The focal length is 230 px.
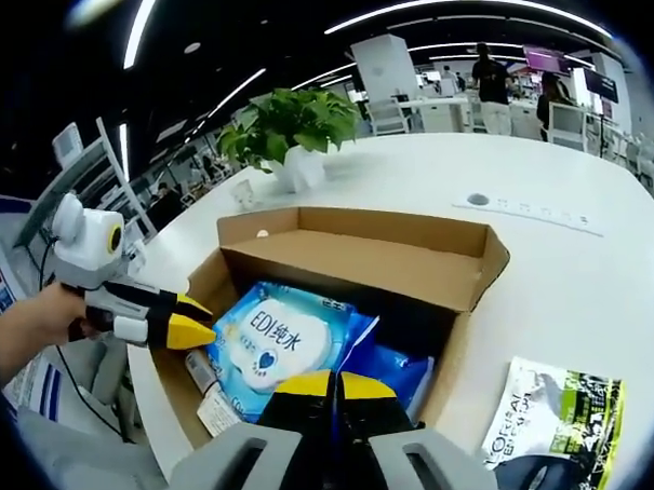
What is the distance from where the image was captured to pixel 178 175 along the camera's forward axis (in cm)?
496.5

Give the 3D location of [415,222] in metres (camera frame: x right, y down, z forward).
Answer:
(0.107, -0.028, 0.262)

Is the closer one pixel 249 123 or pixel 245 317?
pixel 245 317

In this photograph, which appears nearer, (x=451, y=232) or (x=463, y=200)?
(x=451, y=232)

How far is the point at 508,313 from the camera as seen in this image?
0.533ft

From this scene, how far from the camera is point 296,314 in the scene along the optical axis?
0.174 meters

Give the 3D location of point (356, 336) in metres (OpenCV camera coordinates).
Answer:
(0.017, 0.053, 0.126)

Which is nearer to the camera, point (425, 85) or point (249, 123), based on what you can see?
point (249, 123)

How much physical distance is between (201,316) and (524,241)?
1.333ft

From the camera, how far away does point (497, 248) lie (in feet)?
0.383

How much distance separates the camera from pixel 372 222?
301 millimetres

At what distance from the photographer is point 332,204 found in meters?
0.484

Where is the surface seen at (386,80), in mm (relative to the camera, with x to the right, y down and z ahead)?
(1284, -3786, 4081)

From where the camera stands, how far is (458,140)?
630 mm

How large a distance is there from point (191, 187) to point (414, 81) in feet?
18.445

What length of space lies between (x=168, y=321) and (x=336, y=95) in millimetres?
597

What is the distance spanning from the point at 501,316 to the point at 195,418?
0.281 m

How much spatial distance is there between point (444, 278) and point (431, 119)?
301.6cm

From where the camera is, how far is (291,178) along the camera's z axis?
0.605 m

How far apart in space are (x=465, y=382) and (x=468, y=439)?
5.1 centimetres

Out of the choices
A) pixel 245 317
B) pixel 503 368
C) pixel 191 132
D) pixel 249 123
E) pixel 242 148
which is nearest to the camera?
pixel 503 368

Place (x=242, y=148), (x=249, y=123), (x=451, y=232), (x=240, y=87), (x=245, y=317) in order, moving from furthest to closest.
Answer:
1. (x=240, y=87)
2. (x=242, y=148)
3. (x=249, y=123)
4. (x=451, y=232)
5. (x=245, y=317)

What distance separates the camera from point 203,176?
5.014 m
